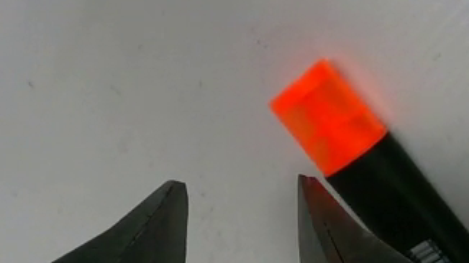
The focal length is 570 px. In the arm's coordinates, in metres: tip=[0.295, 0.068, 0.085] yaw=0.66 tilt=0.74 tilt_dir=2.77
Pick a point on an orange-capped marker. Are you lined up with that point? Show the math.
Orange-capped marker: at (331, 121)
Going straight down, the gripper lands at: (308, 141)
Gap right in the picture ≈ 0.008 m
Gap up in the picture ≈ 0.007 m
Picture right, in the arm's axes = (cos(yaw), sin(yaw)) = (cos(0.66), sin(0.66)) = (0.790, 0.613)
Picture up, in the arm's axes = (-sin(yaw), cos(yaw)) = (-0.613, 0.790)
Move = gap right · picture right + gap up · picture up = 0.008 · (0.790, 0.613) + 0.007 · (-0.613, 0.790) = (0.002, 0.010) m
New position = tip + move = (0.295, 0.068) + (0.002, 0.010) = (0.297, 0.078) m
Length of the move = √(0.002² + 0.010²) = 0.010 m
Lined up (within 0.02 m)? 0.010 < 0.02, so yes
